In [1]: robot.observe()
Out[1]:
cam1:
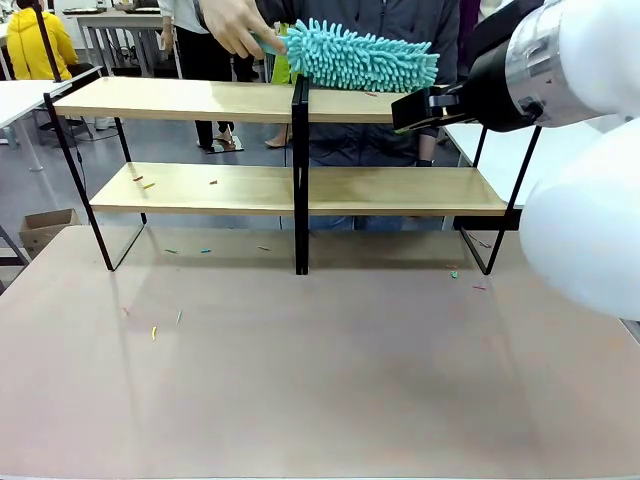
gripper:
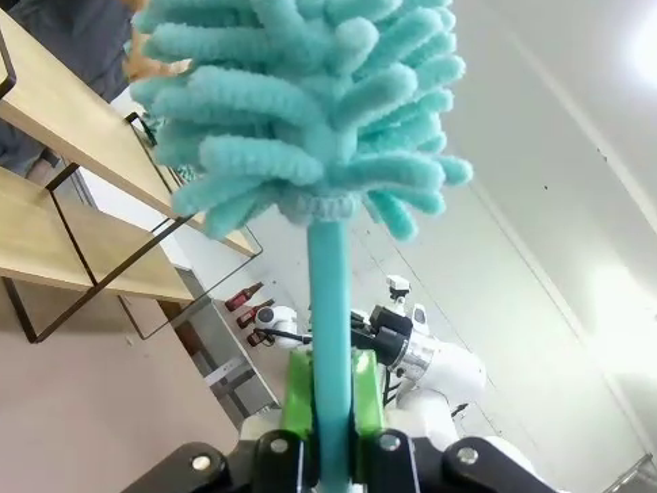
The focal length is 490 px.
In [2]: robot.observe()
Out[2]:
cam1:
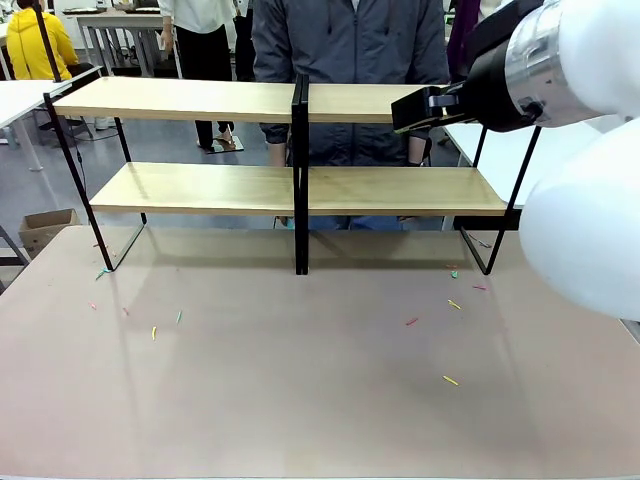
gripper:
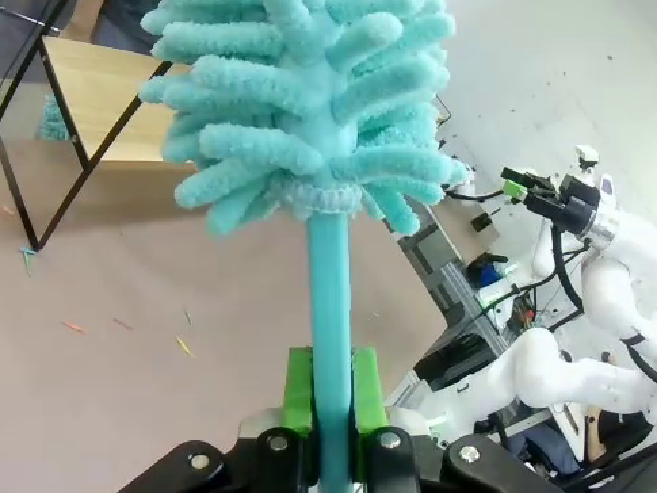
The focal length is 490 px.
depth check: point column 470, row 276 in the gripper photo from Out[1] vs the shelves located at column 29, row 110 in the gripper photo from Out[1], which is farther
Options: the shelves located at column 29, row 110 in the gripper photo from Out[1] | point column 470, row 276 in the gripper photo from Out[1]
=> point column 470, row 276 in the gripper photo from Out[1]
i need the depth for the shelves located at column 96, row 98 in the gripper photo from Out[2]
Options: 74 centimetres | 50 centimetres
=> 50 centimetres
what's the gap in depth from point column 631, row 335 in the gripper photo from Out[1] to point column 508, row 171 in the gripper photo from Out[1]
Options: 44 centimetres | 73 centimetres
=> 44 centimetres
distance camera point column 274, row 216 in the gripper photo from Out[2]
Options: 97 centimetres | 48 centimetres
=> 97 centimetres
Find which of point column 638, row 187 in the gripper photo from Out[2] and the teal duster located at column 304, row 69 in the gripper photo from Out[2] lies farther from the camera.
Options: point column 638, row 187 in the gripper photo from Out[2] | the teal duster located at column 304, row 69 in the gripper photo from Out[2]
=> point column 638, row 187 in the gripper photo from Out[2]
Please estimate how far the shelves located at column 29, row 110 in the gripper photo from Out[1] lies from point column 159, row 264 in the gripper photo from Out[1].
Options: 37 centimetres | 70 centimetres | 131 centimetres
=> 70 centimetres
